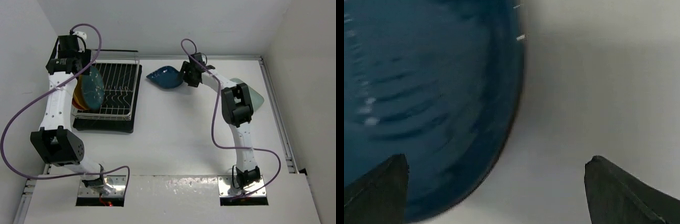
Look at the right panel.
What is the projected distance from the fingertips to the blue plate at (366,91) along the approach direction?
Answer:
Approximately 4.4 cm.
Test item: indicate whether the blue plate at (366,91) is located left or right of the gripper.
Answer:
Left.
